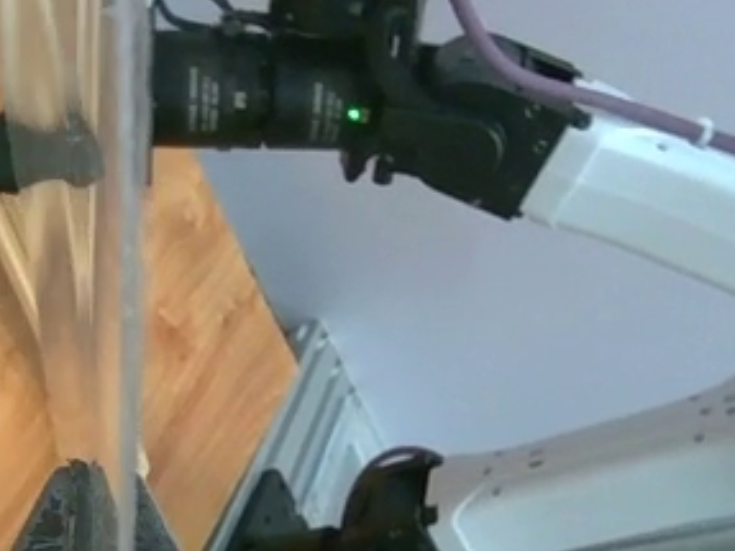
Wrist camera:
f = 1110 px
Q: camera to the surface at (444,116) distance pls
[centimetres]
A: The depth is 51.2 centimeters.
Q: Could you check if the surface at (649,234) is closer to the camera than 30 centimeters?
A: No.
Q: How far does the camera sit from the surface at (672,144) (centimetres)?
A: Depth: 53.4 centimeters.
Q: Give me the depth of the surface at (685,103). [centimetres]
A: 87.7 centimeters from the camera.
